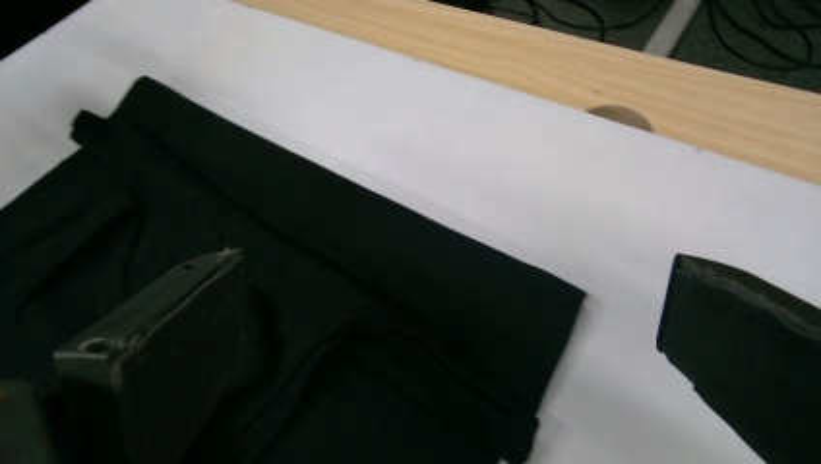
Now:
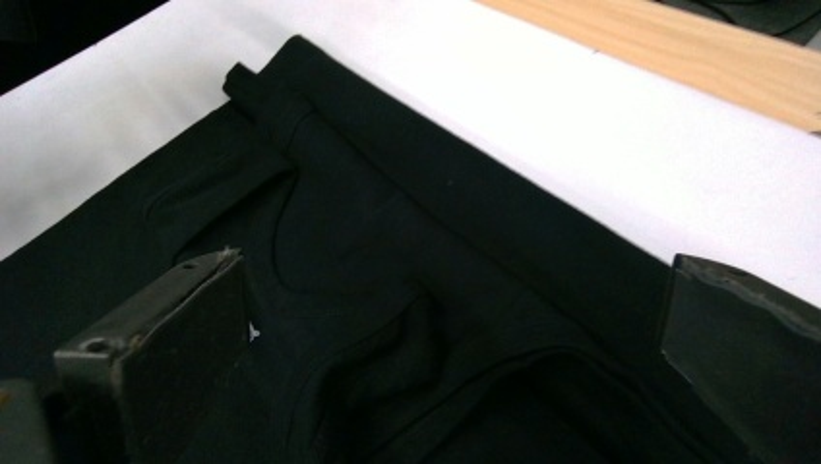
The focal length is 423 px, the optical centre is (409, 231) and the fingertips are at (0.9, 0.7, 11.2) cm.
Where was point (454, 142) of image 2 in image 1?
[292, 159]
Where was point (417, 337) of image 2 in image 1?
[252, 336]
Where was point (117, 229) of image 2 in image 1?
out of view
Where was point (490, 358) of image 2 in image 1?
[312, 344]
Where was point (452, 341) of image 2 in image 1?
[285, 335]
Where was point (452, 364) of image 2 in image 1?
[285, 356]
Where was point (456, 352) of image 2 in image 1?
[287, 345]
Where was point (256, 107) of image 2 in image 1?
[100, 149]
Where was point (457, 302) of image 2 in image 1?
[289, 300]
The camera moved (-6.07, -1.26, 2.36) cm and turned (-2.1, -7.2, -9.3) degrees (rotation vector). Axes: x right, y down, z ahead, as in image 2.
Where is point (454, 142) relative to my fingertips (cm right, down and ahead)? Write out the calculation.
Same point in image 1: (292, 159)
Lens distortion: small
With the camera's turn undone = (292, 159) rotated by (2.1, 7.2, 9.3) degrees = (361, 131)
Parallax in x = 361 − 454 = -93 px
Pixels from centre = 361 − 409 = -48 px
Depth = (focal length × move right − pixels from centre × move ahead) / parallax = (423 × (-6.07) − (-48) × 2.36) / (-93) = (-2567.61 − (-113.28)) / (-93) = -2454.33 / (-93) = 26.4 cm
Right of the camera = (x − centre x) × depth / focal length = (454 − 409) × 26.4 / 423 = 2.8 cm
Down from the camera = (y − centre y) × depth / focal length = (142 − 231) × 26.4 / 423 = -5.6 cm
From the fingertips = (right, down, depth) − fingertips = (2.8, -5.6, 26.4) − (0.9, 0.7, 11.2) = (1.9, -6.3, 15.2) cm
Is that point where the fingertips would close? no
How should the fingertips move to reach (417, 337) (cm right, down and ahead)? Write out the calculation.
Same point in image 1: (252, 336)
Lens distortion: small
With the camera's turn undone = (252, 336) rotated by (2.1, 7.2, 9.3) degrees = (298, 295)
Parallax in x = 298 − 417 = -119 px
Pixels from centre = 298 − 409 = -111 px
Depth = (focal length × move right − pixels from centre × move ahead) / parallax = (423 × (-6.07) − (-111) × 2.36) / (-119) = (-2567.61 − (-261.96)) / (-119) = -2305.65 / (-119) = 19.4 cm
Right of the camera = (x − centre x) × depth / focal length = (417 − 409) × 19.4 / 423 = 0.4 cm
Down from the camera = (y − centre y) × depth / focal length = (337 − 231) × 19.4 / 423 = 4.9 cm
From the fingertips = (right, down, depth) − fingertips = (0.4, 4.9, 19.4) − (0.9, 0.7, 11.2) = (-0.5, 4.2, 8.2) cm
Is that point where the fingertips would close? no
